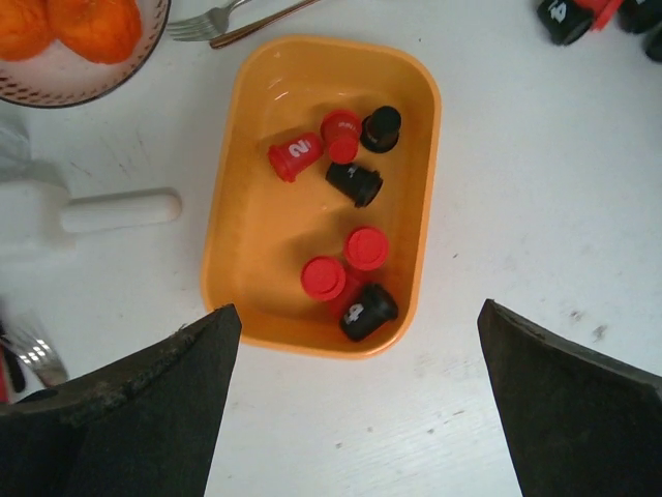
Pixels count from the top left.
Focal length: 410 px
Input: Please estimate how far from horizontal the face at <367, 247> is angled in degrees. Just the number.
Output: 5
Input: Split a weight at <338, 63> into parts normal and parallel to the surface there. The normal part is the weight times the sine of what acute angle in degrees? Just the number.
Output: 7
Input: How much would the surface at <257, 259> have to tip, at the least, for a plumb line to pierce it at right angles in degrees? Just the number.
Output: 2
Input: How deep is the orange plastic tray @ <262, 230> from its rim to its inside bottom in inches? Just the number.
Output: 2.5
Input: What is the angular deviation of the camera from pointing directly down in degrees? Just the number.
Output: 4
